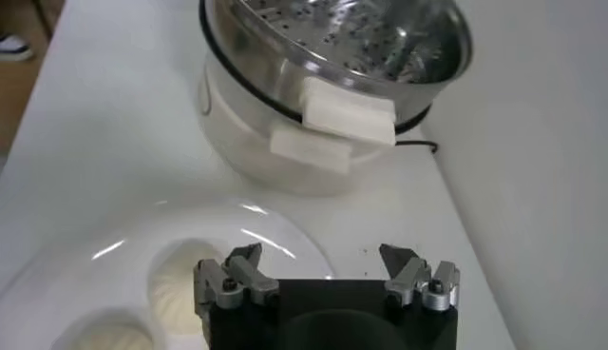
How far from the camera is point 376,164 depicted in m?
0.483

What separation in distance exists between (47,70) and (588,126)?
669 millimetres

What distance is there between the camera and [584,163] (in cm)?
36.5

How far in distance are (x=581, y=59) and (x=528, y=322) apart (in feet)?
1.115

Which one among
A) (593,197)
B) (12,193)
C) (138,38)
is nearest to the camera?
(12,193)

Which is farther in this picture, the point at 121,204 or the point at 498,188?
the point at 498,188

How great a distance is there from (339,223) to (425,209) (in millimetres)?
145

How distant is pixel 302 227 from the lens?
0.372 m

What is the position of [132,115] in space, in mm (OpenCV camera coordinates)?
(-227, -79, 401)

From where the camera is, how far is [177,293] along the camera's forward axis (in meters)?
0.316

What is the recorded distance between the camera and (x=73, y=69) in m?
0.407

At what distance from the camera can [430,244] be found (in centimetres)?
44.1

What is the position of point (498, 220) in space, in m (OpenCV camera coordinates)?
(0.286, 0.066, 0.464)

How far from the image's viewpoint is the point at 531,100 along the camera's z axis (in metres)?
0.422

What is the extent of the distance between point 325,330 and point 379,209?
330 millimetres

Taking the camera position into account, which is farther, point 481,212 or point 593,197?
point 481,212

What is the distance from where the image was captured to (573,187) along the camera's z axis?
1.235ft

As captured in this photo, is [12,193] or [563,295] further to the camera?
[563,295]

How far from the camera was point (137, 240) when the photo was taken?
322 mm

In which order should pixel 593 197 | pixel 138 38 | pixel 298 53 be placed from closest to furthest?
pixel 298 53
pixel 593 197
pixel 138 38

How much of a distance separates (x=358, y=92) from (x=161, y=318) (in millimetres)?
280

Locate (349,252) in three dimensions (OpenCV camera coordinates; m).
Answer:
(0.053, 0.098, 0.399)

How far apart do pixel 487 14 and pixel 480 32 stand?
1.05 inches
